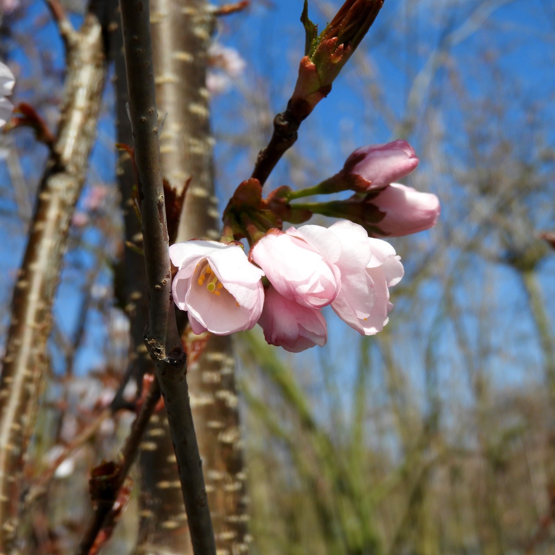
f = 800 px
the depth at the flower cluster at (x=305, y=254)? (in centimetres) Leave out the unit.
16.5

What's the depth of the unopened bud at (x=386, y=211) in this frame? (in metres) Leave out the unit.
0.196

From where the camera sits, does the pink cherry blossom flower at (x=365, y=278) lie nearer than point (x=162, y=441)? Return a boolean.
True

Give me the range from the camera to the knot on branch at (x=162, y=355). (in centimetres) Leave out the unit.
15.5

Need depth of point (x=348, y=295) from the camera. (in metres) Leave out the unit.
0.173

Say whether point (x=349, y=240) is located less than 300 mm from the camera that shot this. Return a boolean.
True

